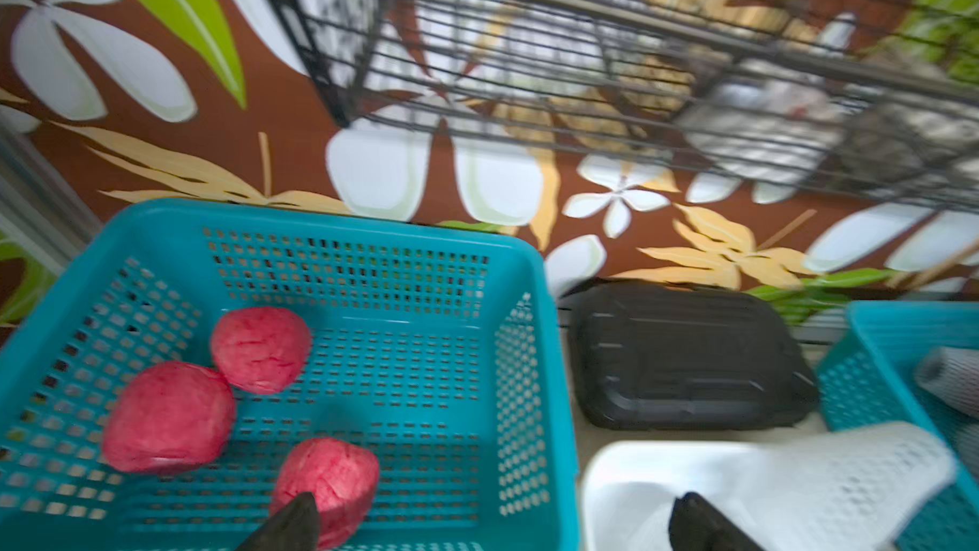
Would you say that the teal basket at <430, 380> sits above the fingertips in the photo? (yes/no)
Yes.
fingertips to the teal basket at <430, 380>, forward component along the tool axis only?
9.1 in.
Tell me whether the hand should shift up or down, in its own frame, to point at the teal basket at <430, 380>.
Down.
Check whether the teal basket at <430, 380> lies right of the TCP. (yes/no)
No.
